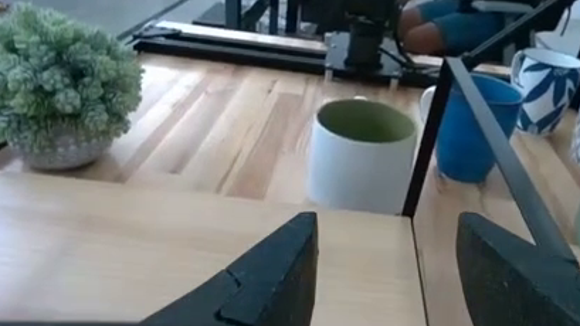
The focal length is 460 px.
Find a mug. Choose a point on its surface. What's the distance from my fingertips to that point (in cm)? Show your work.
Where the fingertips would meet: at (394, 234), depth ~ 11.0 cm
Mug: at (545, 77), depth ~ 60.5 cm
Forward = object depth - fingertip depth = 60.5 - 11.0 = 49.5 cm
Right of the fingertips ~ 24.6 cm
Down from the fingertips ~ -12.1 cm
Straight-line distance = sqrt(forward**2 + right**2 + down**2) = sqrt(49.5**2 + 24.6**2 + (-12.1)**2) = 56.6 cm
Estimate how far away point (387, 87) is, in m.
0.748
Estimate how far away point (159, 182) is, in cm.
44.7
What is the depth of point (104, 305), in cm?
26.0
